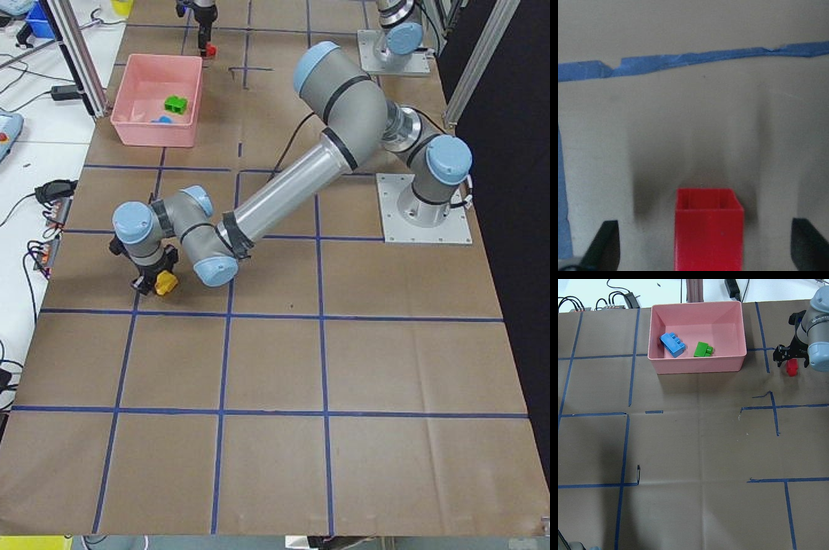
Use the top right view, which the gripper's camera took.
Question: What movement along the gripper's own three axes takes its tips to the red block at 709,227? Round it.
Answer: Head 0.00 m to the right, 0.01 m up and 0.03 m back.

